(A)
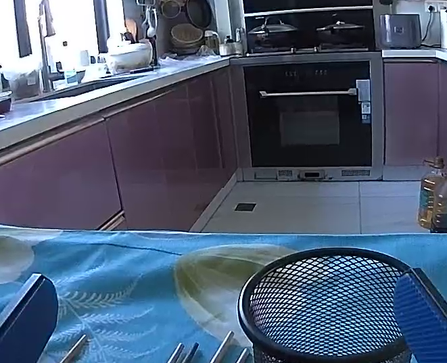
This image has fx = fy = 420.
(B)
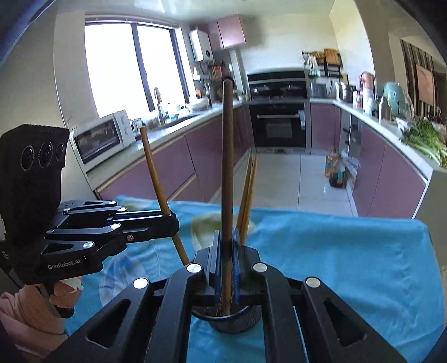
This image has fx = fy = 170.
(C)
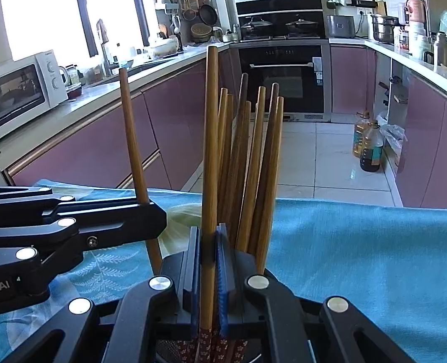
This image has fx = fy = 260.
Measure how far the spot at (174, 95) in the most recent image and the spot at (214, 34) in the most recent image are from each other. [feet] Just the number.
4.8
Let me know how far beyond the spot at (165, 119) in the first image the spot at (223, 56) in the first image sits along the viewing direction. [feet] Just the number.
2.9
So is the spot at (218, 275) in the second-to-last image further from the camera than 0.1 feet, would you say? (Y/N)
Y.
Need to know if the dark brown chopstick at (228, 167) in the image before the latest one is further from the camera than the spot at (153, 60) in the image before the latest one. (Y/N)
N.
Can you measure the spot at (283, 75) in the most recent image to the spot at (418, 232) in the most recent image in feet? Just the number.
7.0
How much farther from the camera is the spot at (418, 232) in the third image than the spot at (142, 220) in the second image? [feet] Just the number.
0.4
